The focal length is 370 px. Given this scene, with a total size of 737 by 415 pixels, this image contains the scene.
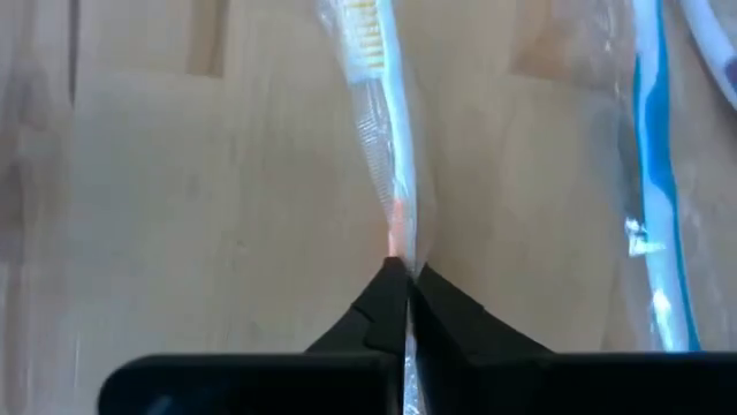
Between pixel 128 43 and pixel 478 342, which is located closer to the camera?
pixel 478 342

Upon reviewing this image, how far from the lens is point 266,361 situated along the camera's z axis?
3.6cm

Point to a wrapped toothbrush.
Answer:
(386, 137)

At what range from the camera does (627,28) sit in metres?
0.145

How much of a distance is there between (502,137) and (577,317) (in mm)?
77

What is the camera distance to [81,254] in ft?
0.430

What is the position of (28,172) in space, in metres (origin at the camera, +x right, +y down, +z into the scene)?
(-0.120, -0.013, 0.129)

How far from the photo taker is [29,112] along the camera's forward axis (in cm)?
12.8

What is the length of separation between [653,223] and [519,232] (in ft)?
0.182

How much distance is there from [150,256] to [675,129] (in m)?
0.211

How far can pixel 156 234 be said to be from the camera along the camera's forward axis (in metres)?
0.139

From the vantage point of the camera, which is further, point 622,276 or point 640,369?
point 622,276

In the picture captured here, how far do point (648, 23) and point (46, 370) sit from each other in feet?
0.852

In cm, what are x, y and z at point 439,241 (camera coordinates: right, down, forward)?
(2.6, 1.2, 14.1)

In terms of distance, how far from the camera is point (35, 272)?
130mm

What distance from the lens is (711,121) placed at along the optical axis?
0.147 meters

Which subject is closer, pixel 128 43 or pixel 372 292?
pixel 372 292

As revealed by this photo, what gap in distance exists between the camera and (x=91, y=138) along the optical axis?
5.13 inches
